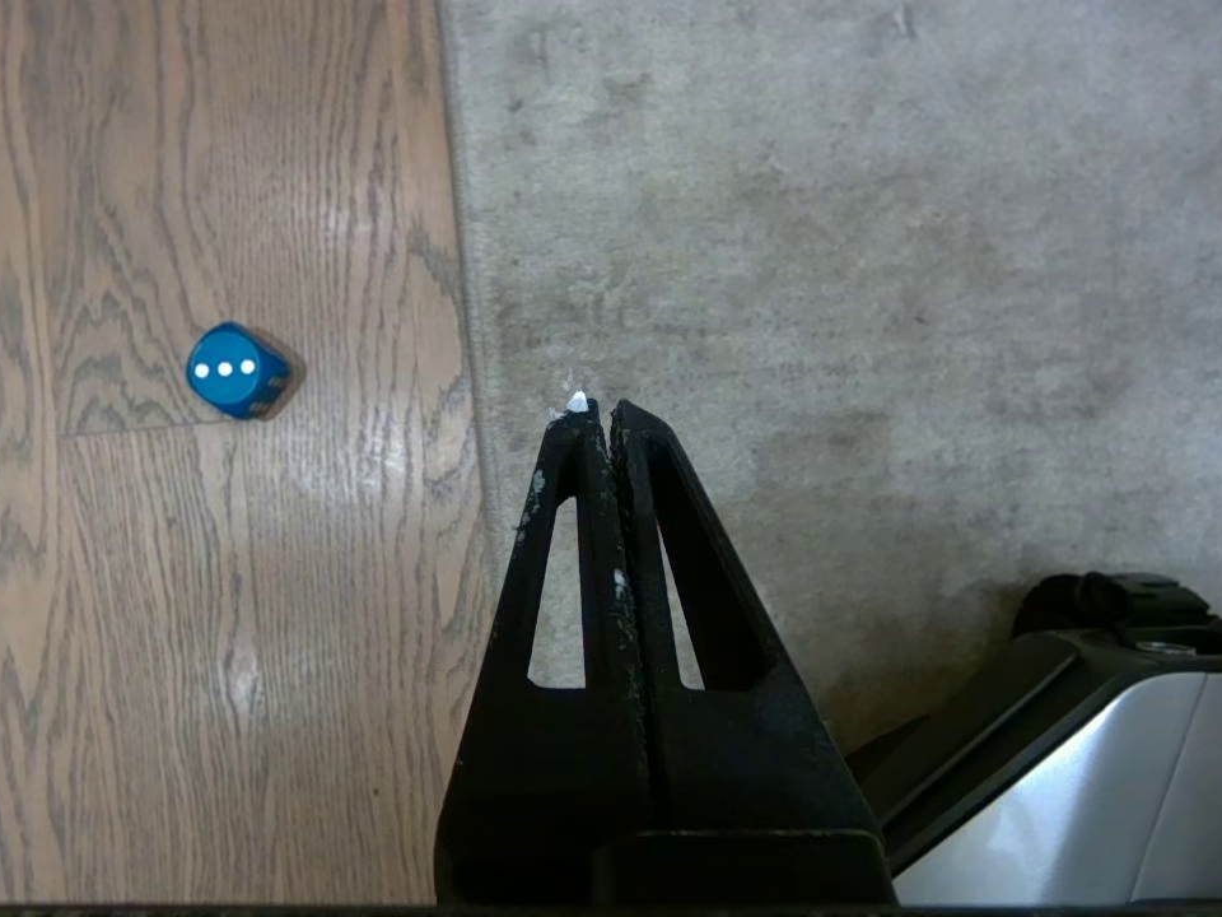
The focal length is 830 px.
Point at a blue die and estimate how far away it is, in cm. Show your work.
Pixel: (237, 373)
Edge pixels: (196, 343), (274, 401)
Size in the image = sqrt((274 - 196)**2 + (401 - 343)**2) = 97 px
Real size ~ 5.9 cm
Depth = focal length * real size / size in the image = 830 * 5.9 / 97 = 50.5 cm
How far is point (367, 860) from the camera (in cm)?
57.2
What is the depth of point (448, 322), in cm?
56.8
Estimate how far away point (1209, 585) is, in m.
0.554
